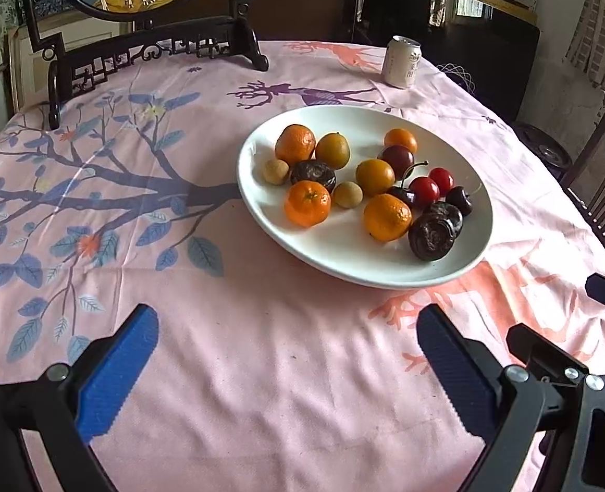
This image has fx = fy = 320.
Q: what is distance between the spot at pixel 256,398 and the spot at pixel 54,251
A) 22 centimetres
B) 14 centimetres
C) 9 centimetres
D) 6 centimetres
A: A
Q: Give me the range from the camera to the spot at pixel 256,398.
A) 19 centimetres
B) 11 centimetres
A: A
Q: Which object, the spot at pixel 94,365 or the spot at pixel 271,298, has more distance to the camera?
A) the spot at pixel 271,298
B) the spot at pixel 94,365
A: A
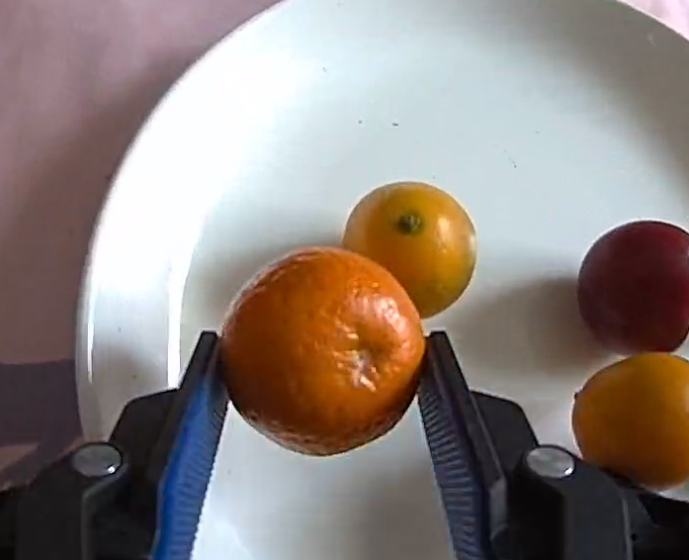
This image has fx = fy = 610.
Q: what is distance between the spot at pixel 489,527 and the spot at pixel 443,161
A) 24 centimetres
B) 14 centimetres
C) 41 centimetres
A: B
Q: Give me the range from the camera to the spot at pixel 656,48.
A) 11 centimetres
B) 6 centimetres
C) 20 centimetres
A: C
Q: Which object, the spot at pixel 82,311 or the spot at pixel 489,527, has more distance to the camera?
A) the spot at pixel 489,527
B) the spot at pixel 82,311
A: B
